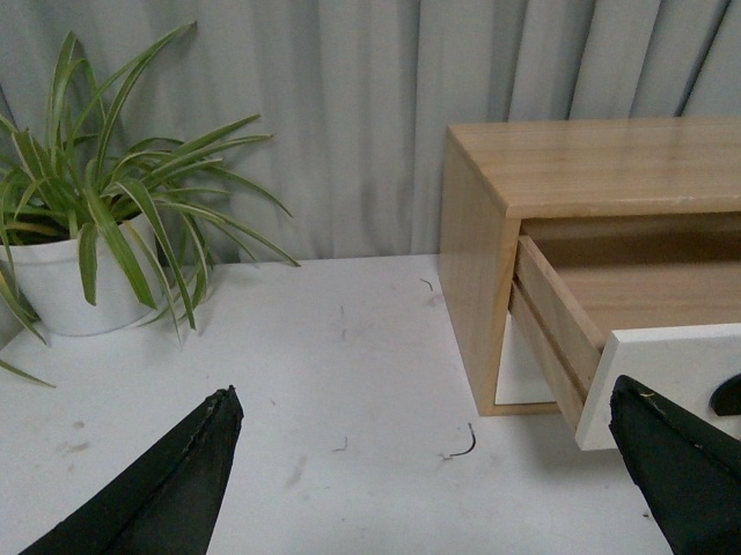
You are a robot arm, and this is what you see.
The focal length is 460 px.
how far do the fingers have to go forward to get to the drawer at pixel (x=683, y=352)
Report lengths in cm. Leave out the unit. 9.1
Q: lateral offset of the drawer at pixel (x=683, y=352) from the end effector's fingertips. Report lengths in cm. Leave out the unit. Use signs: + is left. -13.7
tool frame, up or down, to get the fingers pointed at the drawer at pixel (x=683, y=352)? down
